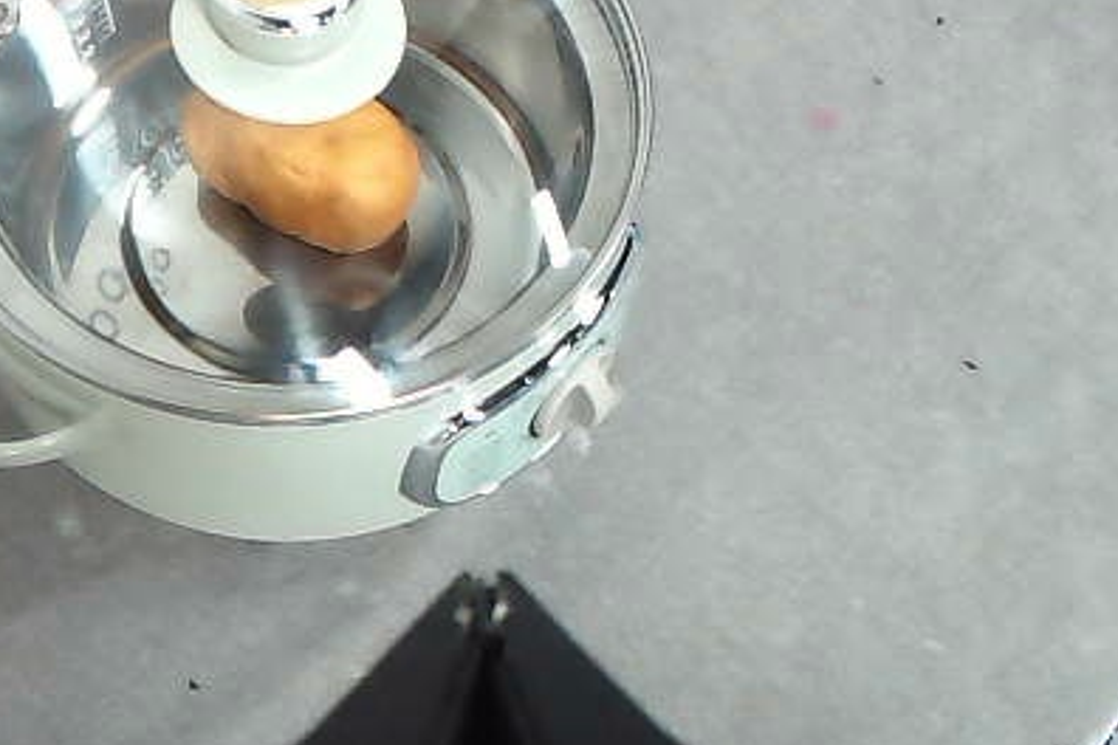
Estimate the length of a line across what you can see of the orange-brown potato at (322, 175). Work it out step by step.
Real size ~ 8.4 cm
Edge pixels: (200, 172), (420, 179)
Apparent size = sqrt((420 - 200)**2 + (179 - 172)**2) = 220 px
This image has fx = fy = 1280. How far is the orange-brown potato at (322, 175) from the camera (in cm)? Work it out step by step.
Distance = focal length * real size / apparent size = 1280 * 8.4 / 220 = 48.9 cm
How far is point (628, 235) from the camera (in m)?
0.413
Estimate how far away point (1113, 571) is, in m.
0.521
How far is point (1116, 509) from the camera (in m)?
0.532
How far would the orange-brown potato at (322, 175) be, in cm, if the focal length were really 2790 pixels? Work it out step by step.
Distance = focal length * real size / apparent size = 2790 * 8.4 / 220 = 106.5 cm
